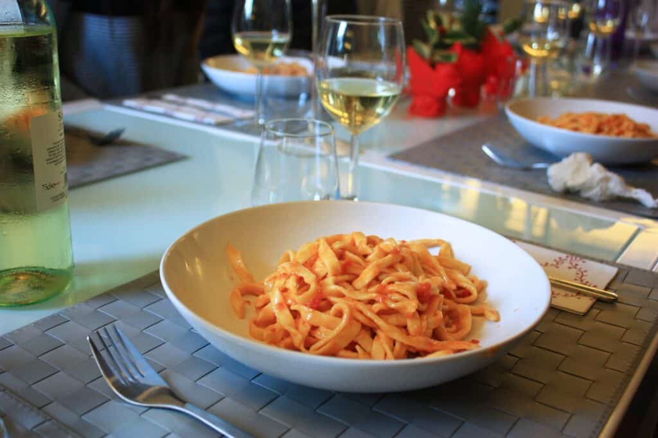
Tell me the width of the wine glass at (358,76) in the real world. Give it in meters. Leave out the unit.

0.08

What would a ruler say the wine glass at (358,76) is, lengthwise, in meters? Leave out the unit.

0.18

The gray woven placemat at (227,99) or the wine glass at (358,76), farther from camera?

gray woven placemat

